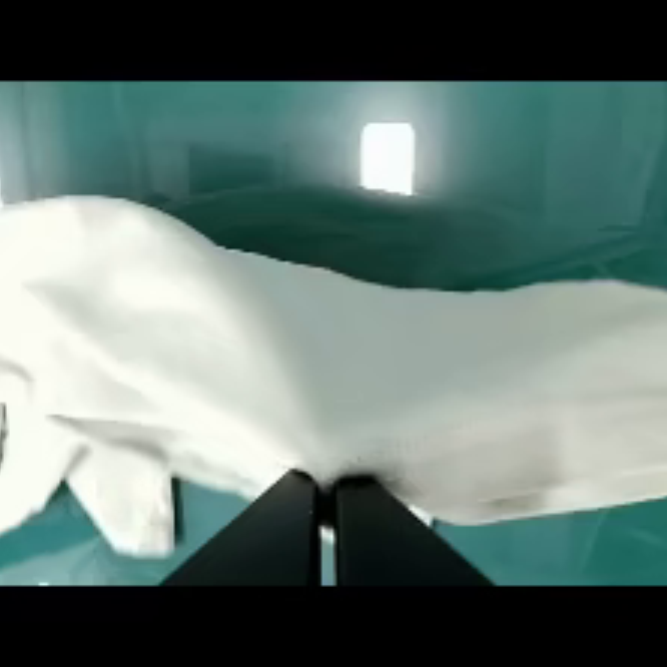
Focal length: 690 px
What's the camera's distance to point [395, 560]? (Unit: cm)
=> ~11.2 cm.
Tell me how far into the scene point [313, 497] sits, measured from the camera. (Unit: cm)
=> ~13.9 cm.
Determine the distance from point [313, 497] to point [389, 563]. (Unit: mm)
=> ~31 mm.
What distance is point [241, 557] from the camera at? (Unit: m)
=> ~0.109 m.
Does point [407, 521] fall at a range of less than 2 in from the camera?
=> Nope.
